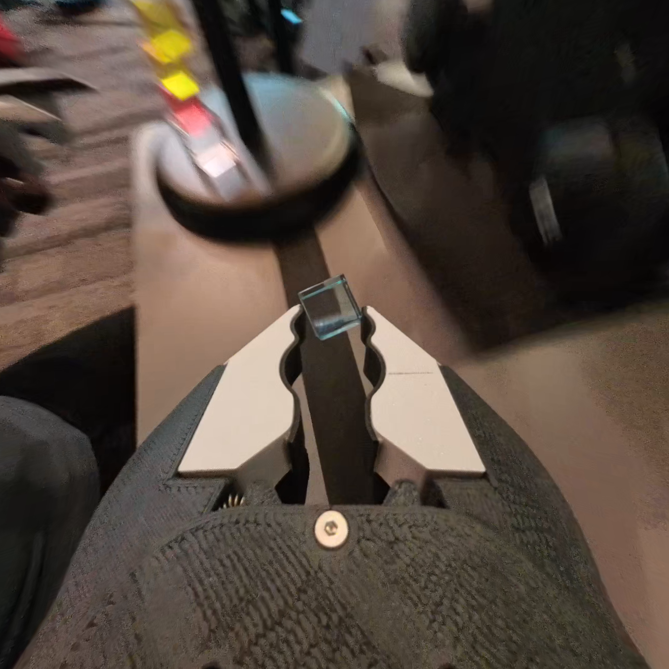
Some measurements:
- When you look at this photo, can you tell me which of the two, the spot at pixel (507, 347) or the spot at pixel (101, 462), is positioned farther away from the camera that took it?
- the spot at pixel (101, 462)
- Based on this photo, what's the distance between the spot at pixel (174, 507) and the spot at pixel (517, 383)?
- 25.1cm
- is the spot at pixel (580, 64) more distant from the lens than the spot at pixel (174, 507)
- yes
